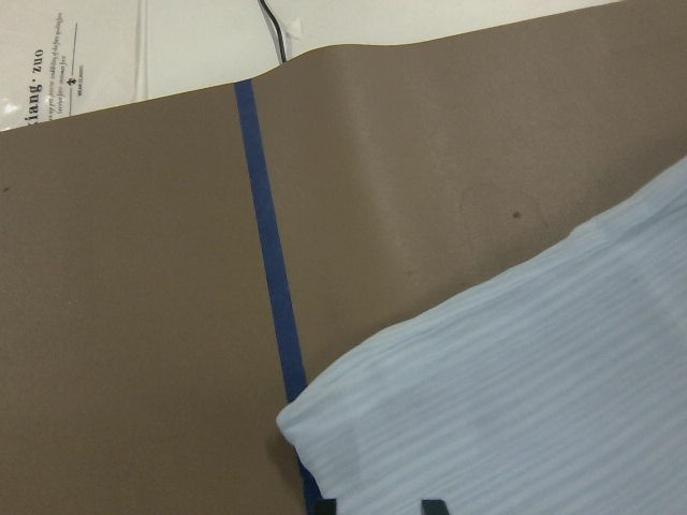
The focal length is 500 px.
what is distance of point (426, 195) to the camera
Options: 14 cm | 25 cm
25 cm
what is distance of point (403, 431) to the camera
Options: 13 cm | 21 cm | 32 cm
21 cm
what is distance of point (106, 57) to the camera
Options: 18 cm | 10 cm | 32 cm
32 cm
what is distance of point (75, 185) to the camera
Options: 26 cm | 53 cm
26 cm
what is distance of point (288, 341) to the camera
Options: 12 cm | 23 cm | 6 cm | 3 cm
23 cm
